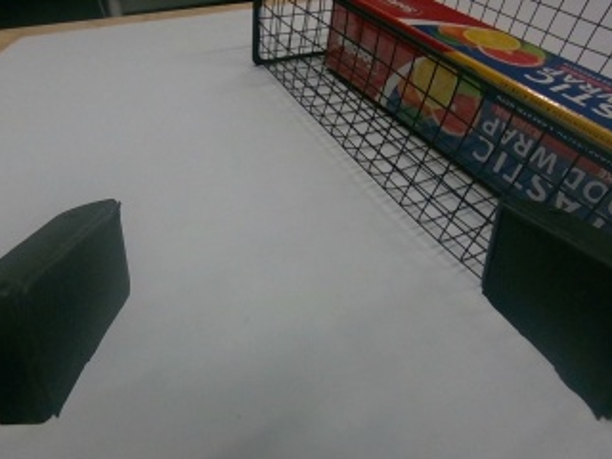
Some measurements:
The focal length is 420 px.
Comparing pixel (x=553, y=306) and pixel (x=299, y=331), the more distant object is pixel (x=299, y=331).
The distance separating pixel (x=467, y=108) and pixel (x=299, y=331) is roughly one hundred fifty-seven millimetres.
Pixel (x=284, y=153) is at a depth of two hundred forty-four millimetres.
